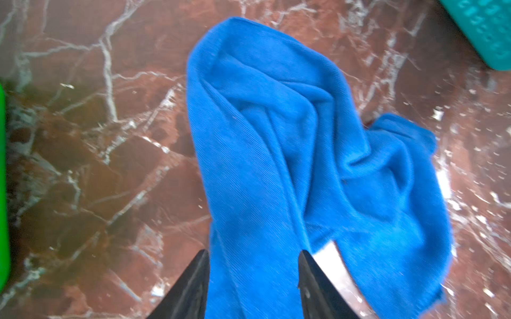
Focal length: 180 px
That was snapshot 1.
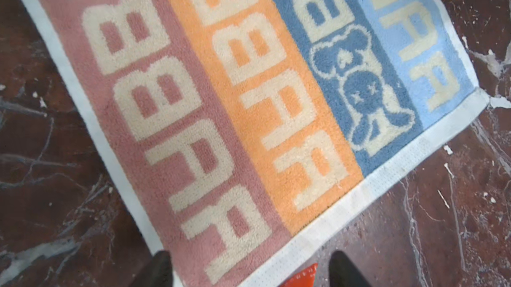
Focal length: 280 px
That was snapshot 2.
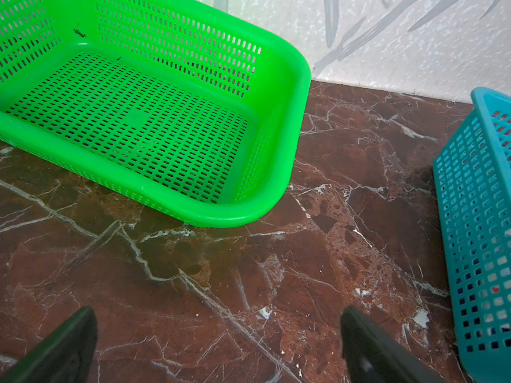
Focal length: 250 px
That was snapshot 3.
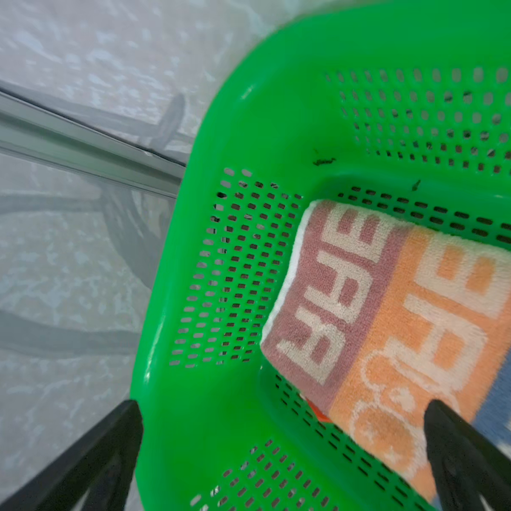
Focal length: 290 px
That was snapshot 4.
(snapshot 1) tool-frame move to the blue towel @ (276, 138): right: 0.9 in; up: 1.1 in; forward: 3.8 in
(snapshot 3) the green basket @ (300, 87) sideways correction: right: 3.6 in
